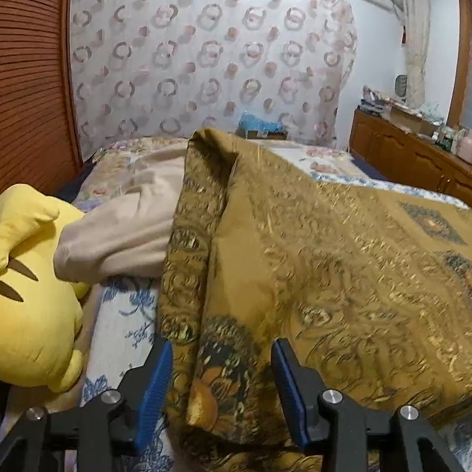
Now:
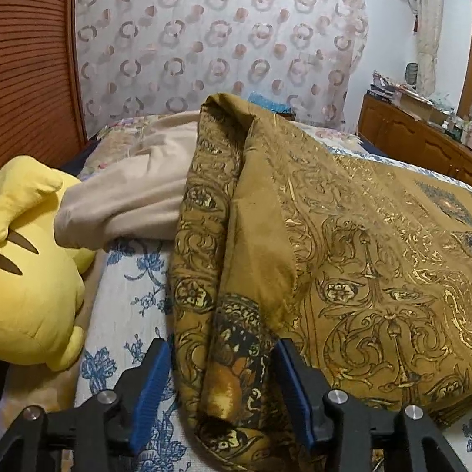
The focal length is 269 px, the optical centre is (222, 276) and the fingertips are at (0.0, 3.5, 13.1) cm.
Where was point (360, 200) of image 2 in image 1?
[338, 230]
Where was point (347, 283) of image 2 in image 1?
[322, 309]
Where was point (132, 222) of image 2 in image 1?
[124, 262]
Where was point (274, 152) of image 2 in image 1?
[256, 187]
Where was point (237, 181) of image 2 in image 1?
[219, 221]
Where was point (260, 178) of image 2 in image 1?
[240, 217]
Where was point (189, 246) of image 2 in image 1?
[173, 286]
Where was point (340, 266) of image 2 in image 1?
[317, 291]
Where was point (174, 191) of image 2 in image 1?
[161, 232]
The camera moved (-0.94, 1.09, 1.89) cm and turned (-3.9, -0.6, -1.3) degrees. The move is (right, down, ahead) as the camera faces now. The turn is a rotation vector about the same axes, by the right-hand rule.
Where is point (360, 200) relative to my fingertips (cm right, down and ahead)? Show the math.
Match in image 1: (338, 230)
Lens distortion: too large to triangulate
Depth ≈ 21.0 cm
Right of the camera ≈ 12.3 cm
Down from the camera ≈ -6.8 cm
Offset = (right, down, depth) − fingertips = (12.3, -6.8, 21.0) − (0.0, 3.5, 13.1) = (12.3, -10.3, 7.9) cm
If I closed now, would that point be between the fingertips? no
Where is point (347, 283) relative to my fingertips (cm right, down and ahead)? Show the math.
Match in image 1: (322, 309)
Lens distortion: too large to triangulate
Depth ≈ 14.0 cm
Right of the camera ≈ 7.1 cm
Down from the camera ≈ 0.4 cm
Offset = (right, down, depth) − fingertips = (7.1, 0.4, 14.0) − (0.0, 3.5, 13.1) = (7.1, -3.1, 0.9) cm
If I closed now, would that point be between the fingertips? no
